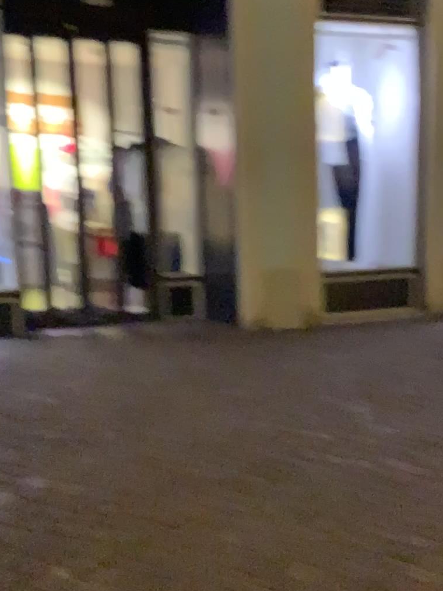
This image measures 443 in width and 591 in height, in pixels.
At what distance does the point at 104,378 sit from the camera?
488cm

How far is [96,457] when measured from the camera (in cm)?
371

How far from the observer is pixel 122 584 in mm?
2681

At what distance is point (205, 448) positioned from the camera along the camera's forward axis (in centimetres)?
388

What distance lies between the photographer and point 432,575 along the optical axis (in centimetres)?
278

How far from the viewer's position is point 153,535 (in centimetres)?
302

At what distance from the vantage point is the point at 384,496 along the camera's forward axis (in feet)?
11.2
